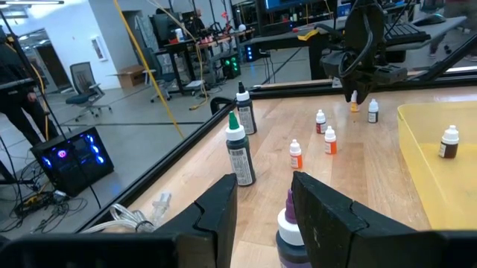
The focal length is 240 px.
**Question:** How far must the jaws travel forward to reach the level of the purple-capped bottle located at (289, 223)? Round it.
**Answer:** 8 cm

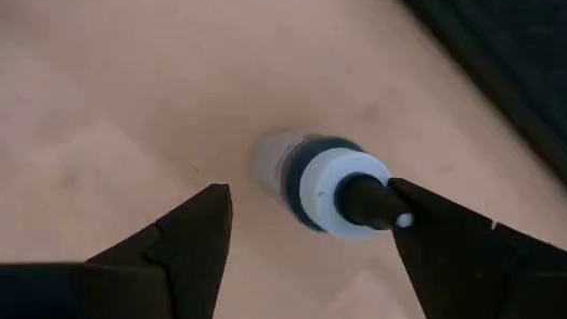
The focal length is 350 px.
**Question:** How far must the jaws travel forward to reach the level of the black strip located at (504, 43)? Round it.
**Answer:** 9 cm

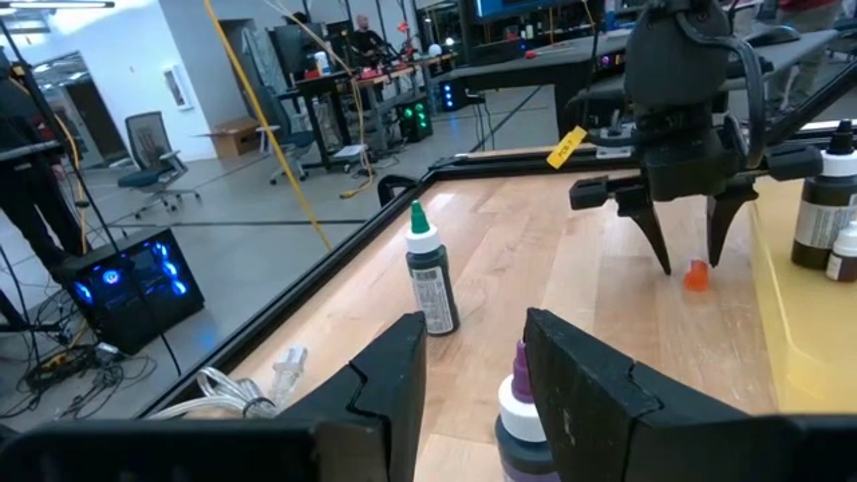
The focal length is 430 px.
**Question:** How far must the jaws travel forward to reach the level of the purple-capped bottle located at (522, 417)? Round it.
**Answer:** 7 cm

